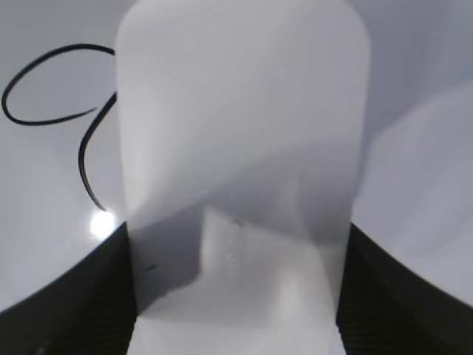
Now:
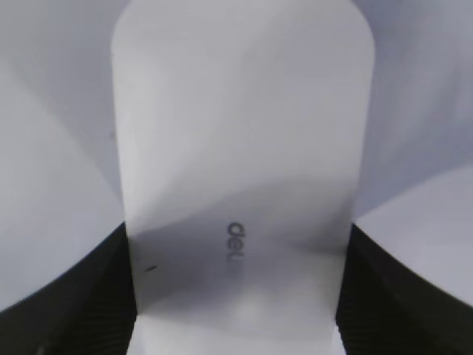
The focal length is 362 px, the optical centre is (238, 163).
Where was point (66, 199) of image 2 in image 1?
out of view
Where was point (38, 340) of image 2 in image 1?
on the gripper
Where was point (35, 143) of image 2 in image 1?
out of view
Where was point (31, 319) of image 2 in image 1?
on the gripper
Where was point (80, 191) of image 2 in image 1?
out of view
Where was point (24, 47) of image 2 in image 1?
out of view
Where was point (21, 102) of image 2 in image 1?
out of view
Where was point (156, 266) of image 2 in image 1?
moved
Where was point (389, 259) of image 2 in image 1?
on the gripper
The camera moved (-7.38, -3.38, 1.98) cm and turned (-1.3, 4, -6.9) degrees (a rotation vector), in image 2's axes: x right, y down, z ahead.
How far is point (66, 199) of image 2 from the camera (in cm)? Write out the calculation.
Same point in image 1: out of view, so can't triangulate
Depth by eye: about 14.2 cm
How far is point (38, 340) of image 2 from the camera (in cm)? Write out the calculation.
Same point in image 1: it moves with the camera, so can't triangulate
Depth by eye: about 6.0 cm
